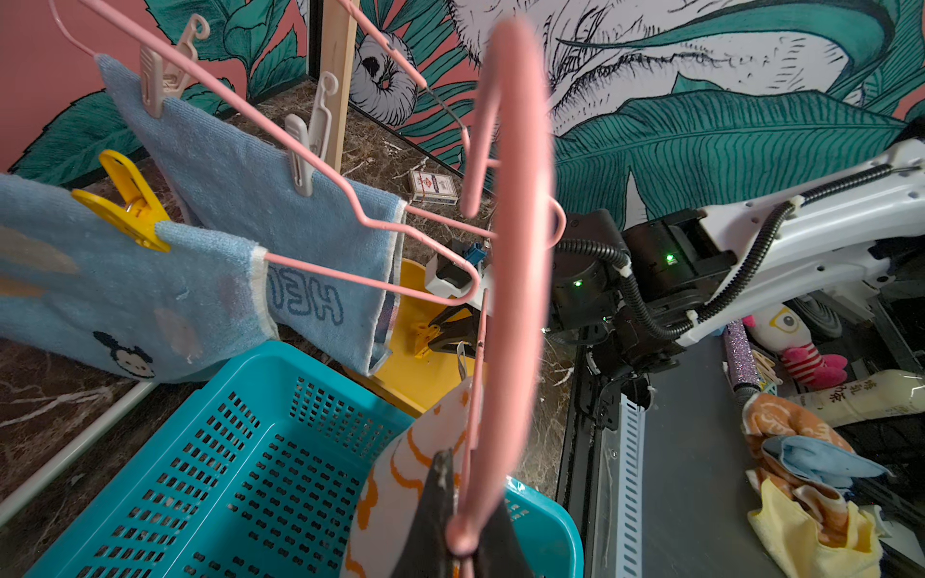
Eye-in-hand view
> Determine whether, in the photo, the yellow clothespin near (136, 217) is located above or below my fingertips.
above
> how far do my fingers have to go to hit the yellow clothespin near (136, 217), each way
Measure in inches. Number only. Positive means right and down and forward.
-6.1, -1.7, +3.6
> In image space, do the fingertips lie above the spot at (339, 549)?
yes
